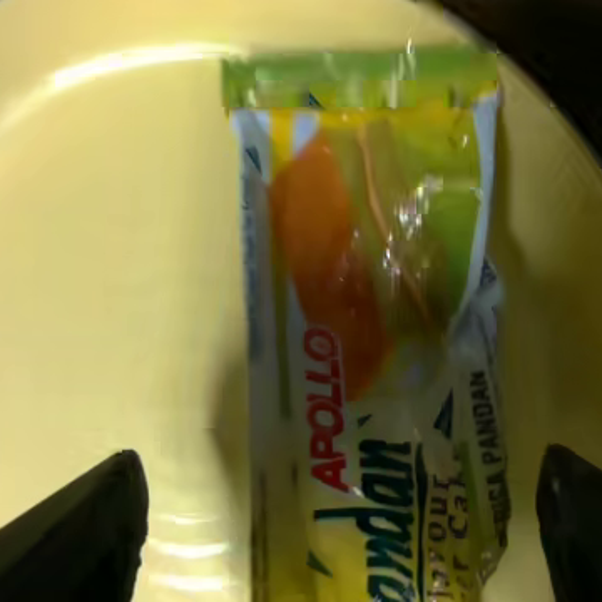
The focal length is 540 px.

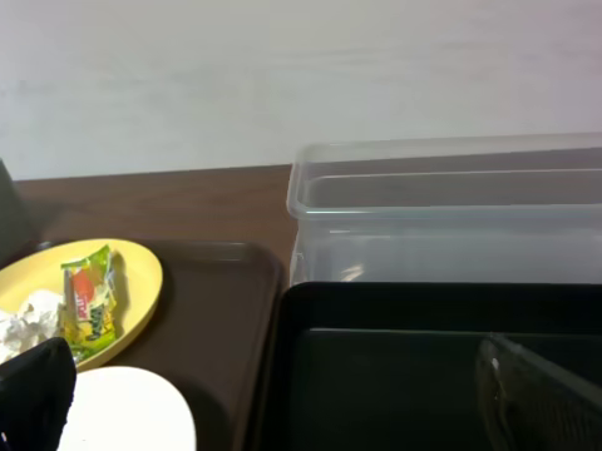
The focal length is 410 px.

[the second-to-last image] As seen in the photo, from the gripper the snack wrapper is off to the right.
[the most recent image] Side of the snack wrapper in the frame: left.
